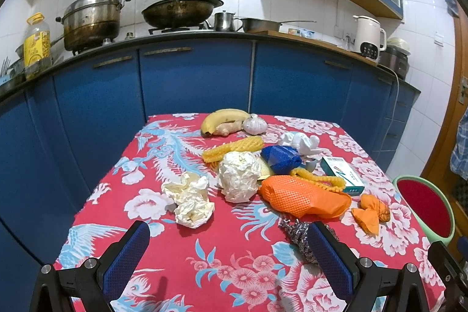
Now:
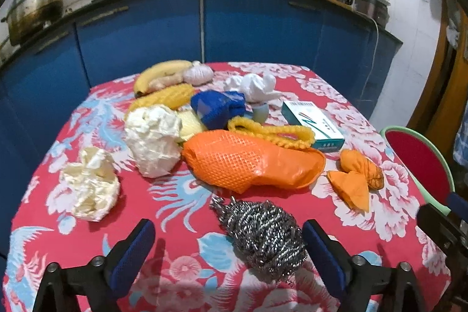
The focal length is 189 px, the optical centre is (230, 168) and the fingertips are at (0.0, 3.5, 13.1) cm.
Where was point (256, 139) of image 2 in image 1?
[310, 183]
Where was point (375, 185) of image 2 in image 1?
[383, 218]
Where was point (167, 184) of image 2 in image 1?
[245, 208]
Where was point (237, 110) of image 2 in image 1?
[297, 163]
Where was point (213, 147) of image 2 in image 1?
[285, 186]
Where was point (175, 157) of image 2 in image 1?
[255, 190]
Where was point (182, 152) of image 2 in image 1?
[260, 187]
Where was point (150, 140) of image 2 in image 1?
[245, 176]
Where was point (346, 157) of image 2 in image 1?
[364, 199]
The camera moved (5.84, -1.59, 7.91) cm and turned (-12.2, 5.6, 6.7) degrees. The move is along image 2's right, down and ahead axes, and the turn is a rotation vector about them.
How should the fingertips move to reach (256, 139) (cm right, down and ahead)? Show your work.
In image 1: (310, 183)
Lens distortion: too large to triangulate
Depth ≈ 15.9 cm
Right of the camera = (x − centre x) × depth ÷ focal length = (256 − 230) × 15.9 ÷ 189 = 2.2 cm
Down from the camera = (y − centre y) × depth ÷ focal length = (139 − 168) × 15.9 ÷ 189 = -2.4 cm
Offset = (right, down, depth) − fingertips = (2.2, -2.4, 15.9) − (0.0, 3.5, 13.1) = (2.2, -5.9, 2.8) cm
If I closed now, would that point be between the fingertips? no
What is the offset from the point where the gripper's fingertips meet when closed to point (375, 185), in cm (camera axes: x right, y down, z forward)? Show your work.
In image 1: (383, 218)
Lens distortion: too large to triangulate
Depth ≈ 15.5 cm
Right of the camera ≈ 15.2 cm
Down from the camera ≈ 1.8 cm
Offset = (right, down, depth) − fingertips = (15.2, 1.8, 15.5) − (0.0, 3.5, 13.1) = (15.2, -1.7, 2.4) cm
If I closed now, would that point be between the fingertips? no
